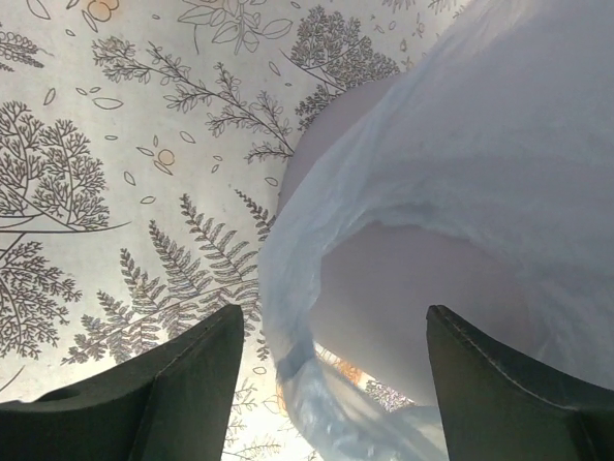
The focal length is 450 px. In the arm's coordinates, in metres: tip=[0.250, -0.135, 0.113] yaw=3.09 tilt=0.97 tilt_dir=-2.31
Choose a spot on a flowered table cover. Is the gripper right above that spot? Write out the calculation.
Flowered table cover: at (108, 116)
Where the gripper would land: (200, 263)
Error right in the image ≈ -0.038 m
Error up in the image ≈ 0.068 m
Image right, in the arm's axes = (cos(yaw), sin(yaw)) = (cos(3.09), sin(3.09)) = (-0.999, 0.052)
Image up, in the arm's axes = (-sin(yaw), cos(yaw)) = (-0.052, -0.999)
Move = error right × image right + error up × image up = -0.038 × (-0.999, 0.052) + 0.068 × (-0.052, -0.999) = (0.034, -0.070) m
New position = tip + move = (0.250, -0.135) + (0.034, -0.070) = (0.284, -0.205) m
Length of the move = √(0.034² + (-0.070)²) = 0.078 m
Lined up (within 0.02 m)? 0.078 ≥ 0.02, so no
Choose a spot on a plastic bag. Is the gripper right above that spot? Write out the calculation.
Plastic bag: at (497, 126)
Where the gripper would land: (200, 263)
Error right in the image ≈ 0.058 m
Error up in the image ≈ 0.061 m
Image right, in the arm's axes = (cos(yaw), sin(yaw)) = (cos(3.09), sin(3.09)) = (-0.999, 0.052)
Image up, in the arm's axes = (-sin(yaw), cos(yaw)) = (-0.052, -0.999)
Move = error right × image right + error up × image up = 0.058 × (-0.999, 0.052) + 0.061 × (-0.052, -0.999) = (-0.061, -0.058) m
New position = tip + move = (0.250, -0.135) + (-0.061, -0.058) = (0.189, -0.193) m
Length of the move = √((-0.061)² + (-0.058)²) = 0.084 m
Lined up (within 0.02 m)? 0.084 ≥ 0.02, so no
